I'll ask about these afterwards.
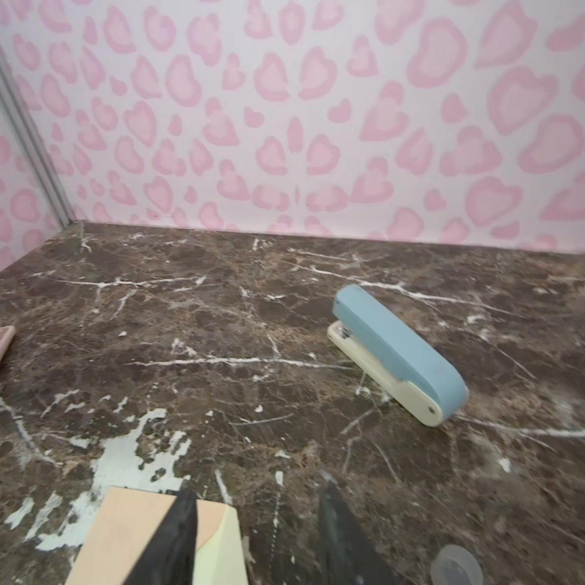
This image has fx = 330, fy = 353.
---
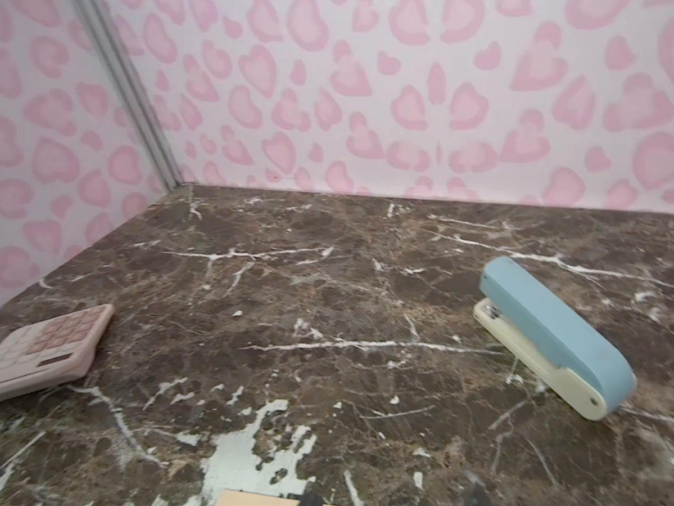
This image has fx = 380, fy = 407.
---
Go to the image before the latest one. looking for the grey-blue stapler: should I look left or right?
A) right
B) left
A
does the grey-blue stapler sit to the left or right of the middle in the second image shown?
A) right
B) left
A
